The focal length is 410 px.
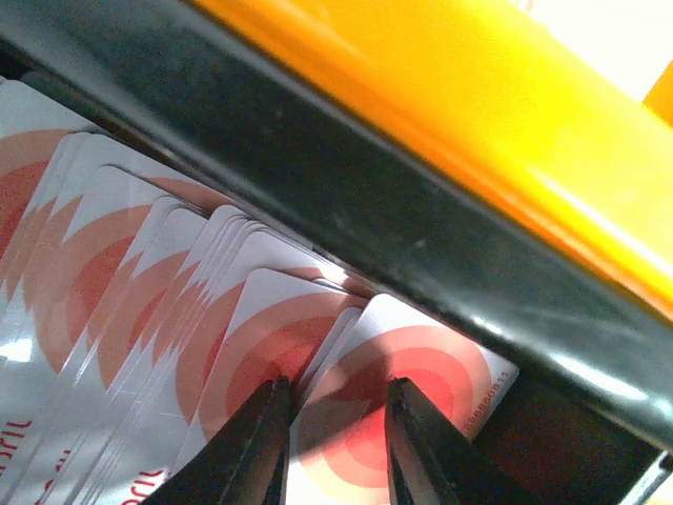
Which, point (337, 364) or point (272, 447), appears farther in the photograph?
point (337, 364)

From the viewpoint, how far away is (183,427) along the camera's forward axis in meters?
0.096

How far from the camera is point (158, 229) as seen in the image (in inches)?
3.48

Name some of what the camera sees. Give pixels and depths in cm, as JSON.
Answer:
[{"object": "end card", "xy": [442, 363], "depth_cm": 10.0}]

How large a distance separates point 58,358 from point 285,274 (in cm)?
5.3

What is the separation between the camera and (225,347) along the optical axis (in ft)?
0.310

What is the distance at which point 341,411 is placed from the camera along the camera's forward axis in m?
0.100

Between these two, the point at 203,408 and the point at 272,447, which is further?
the point at 203,408

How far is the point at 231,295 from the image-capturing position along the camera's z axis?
3.65 inches

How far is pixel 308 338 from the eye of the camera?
97mm

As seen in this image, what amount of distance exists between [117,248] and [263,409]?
4.7cm

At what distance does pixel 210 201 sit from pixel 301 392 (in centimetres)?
4.9

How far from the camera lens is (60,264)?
0.087 meters

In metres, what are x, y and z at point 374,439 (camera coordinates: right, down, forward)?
(0.010, 0.046, 0.104)

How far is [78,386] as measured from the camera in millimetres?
92

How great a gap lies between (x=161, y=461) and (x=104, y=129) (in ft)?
0.249

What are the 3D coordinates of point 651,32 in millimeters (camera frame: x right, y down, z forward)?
(72, -51, 93)
